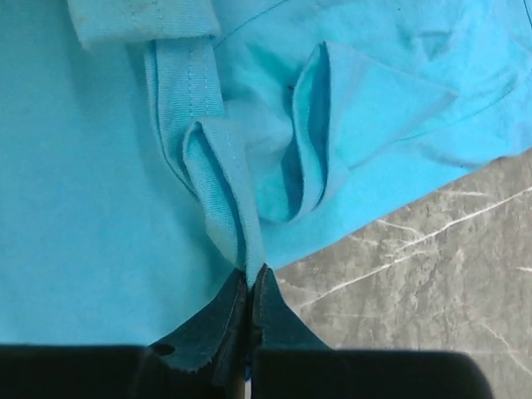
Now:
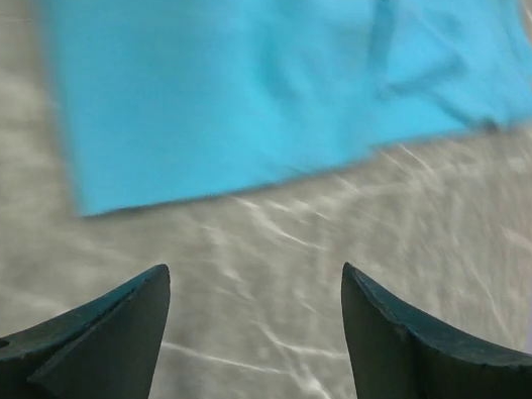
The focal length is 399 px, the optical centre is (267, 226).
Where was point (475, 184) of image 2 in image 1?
[483, 228]
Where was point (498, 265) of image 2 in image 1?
[516, 305]
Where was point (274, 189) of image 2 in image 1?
hidden
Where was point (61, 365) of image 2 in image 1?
on the gripper
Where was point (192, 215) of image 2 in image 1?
hidden
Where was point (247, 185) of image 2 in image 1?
hidden
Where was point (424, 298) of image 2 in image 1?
hidden
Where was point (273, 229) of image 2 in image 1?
hidden
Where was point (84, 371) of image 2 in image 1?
on the gripper
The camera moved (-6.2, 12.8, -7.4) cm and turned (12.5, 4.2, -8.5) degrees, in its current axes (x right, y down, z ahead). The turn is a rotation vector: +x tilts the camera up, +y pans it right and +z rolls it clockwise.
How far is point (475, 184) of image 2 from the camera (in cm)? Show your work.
Match in image 1: (483, 228)
Lens distortion: small
With the camera's turn undone = (483, 228) rotated by (-12.5, -4.2, 8.5) degrees = (444, 345)
Disparity in y = 345 - 184 = 161 px
Pixels from centre = 345 - 226 = 119 px
Depth = (focal length * move down - pixels from centre * move ahead) / disparity = (399 * 12.8 - 119 * (-7.4)) / 161 = (5107.2 - (-880.6)) / 161 = 5987.8 / 161 = 37.2 cm
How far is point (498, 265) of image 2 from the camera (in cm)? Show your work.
Match in image 1: (516, 305)
Lens distortion: small
With the camera's turn undone = (516, 305) rotated by (-12.5, -4.2, 8.5) degrees = (474, 432)
Disparity in y = 432 - 265 = 167 px
Pixels from centre = 432 - 226 = 206 px
Depth = (focal length * move down - pixels from centre * move ahead) / disparity = (399 * 12.8 - 206 * (-7.4)) / 167 = (5107.2 - (-1524.4)) / 167 = 6631.6 / 167 = 39.7 cm
